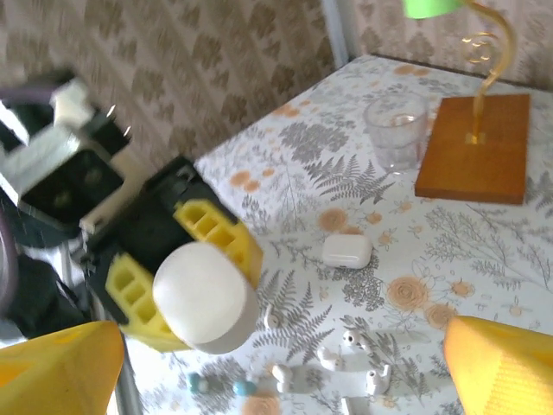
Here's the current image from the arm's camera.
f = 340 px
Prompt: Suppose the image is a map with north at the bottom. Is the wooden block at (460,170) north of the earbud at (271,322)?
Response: no

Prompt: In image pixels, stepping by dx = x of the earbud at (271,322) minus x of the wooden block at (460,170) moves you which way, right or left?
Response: left

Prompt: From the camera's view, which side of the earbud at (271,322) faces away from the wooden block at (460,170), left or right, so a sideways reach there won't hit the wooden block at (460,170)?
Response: left

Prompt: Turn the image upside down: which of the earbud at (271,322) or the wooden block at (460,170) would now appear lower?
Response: the wooden block

